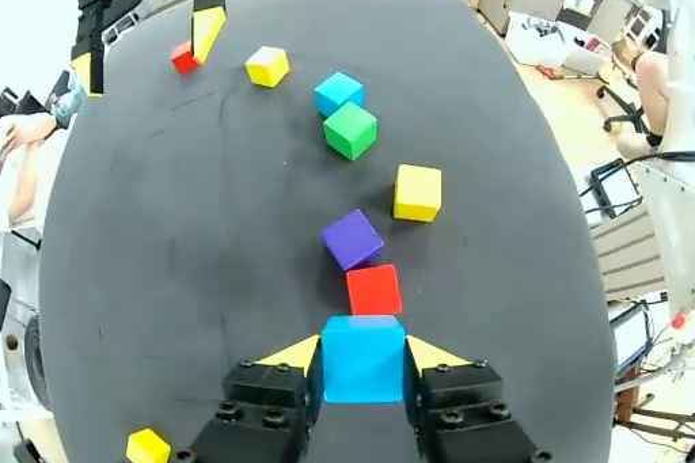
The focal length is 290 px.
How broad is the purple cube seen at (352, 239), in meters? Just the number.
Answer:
0.032
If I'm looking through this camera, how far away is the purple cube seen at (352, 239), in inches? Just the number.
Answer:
7.1
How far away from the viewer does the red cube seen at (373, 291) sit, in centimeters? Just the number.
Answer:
17.0
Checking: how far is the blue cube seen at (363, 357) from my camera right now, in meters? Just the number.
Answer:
0.098
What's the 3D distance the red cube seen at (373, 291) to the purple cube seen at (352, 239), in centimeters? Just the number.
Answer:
3.5
